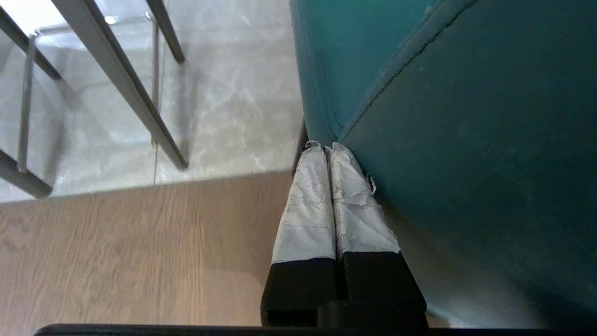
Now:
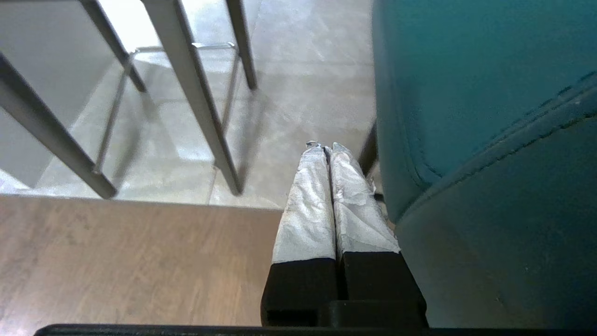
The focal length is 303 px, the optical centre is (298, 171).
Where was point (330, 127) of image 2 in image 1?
[266, 90]
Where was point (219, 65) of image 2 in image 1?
[139, 41]
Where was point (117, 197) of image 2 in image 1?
[53, 193]
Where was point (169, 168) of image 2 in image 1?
[105, 155]
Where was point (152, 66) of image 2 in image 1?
[63, 50]
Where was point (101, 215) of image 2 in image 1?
[38, 215]
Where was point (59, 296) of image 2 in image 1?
[8, 304]
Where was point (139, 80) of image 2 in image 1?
[49, 67]
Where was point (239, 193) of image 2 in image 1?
[185, 167]
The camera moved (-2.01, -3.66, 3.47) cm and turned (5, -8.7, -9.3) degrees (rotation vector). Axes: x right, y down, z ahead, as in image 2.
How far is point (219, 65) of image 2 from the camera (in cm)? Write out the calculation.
In image 1: (139, 41)
Lens distortion: small
Corrected for the turn = (139, 41) rotated by (-5, 8.7, 9.3) degrees = (216, 60)
Parallax in y = 60 - 65 = -5 px, too small to triangulate
Depth ≈ 112.7 cm
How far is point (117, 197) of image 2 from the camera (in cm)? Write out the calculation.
In image 1: (53, 193)
Lens distortion: small
Corrected for the turn = (53, 193) rotated by (-5, 8.7, 9.3) degrees = (118, 183)
Parallax in y = 183 - 197 = -14 px
Pixels from centre = 183 - 171 = 12 px
Depth = (focal length × move down - pixels from centre × move ahead) / parallax = (303 × (-3.66) - 12 × 3.47) / (-14) = (-1108.98 - 41.64) / (-14) = -1150.62 / (-14) = 82.2 cm
